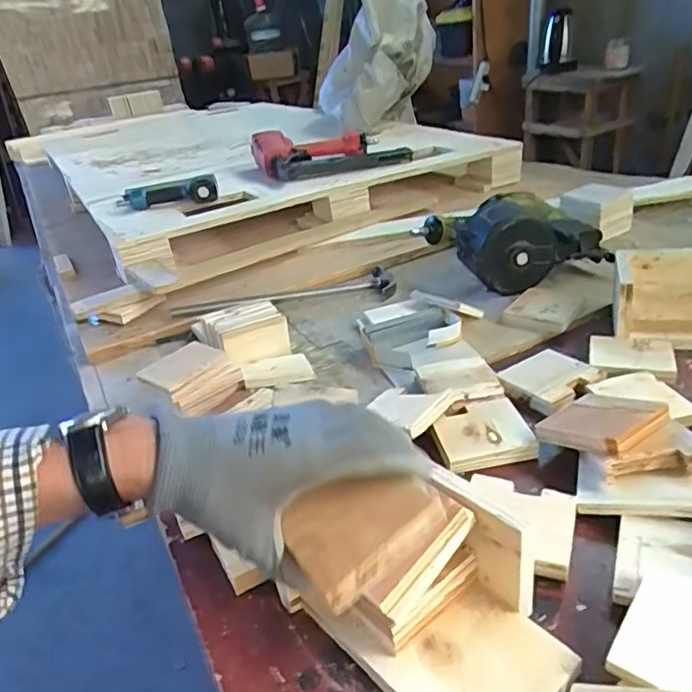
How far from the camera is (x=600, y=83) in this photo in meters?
2.316

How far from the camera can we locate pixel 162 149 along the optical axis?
1.651 meters

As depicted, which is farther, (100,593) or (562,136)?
(562,136)

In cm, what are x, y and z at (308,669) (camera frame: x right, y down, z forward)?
(-2.7, 22.8, 41.4)

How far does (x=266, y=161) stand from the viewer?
128.5 cm

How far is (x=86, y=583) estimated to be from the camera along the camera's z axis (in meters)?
1.247

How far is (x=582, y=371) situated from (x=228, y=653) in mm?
469

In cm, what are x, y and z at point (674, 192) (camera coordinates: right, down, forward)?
(63.0, -29.4, 113.0)

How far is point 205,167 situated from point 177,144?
412 millimetres

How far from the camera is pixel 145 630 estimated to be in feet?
3.855

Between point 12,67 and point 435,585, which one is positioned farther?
point 12,67

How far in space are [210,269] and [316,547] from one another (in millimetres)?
727

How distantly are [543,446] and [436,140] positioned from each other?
99.1cm

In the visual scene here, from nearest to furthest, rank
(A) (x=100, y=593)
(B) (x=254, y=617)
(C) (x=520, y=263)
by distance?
(B) (x=254, y=617) → (C) (x=520, y=263) → (A) (x=100, y=593)

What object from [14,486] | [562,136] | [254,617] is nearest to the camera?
[14,486]

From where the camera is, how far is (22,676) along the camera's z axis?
1095 mm

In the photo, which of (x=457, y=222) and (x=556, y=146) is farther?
(x=556, y=146)

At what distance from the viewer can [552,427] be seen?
0.564 m

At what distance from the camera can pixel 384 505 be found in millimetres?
354

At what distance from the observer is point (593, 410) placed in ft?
1.825

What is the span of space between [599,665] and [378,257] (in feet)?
2.533

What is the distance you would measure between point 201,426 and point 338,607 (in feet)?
0.437

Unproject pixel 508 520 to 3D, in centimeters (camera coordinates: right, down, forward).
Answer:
(10.8, 11.6, 39.2)
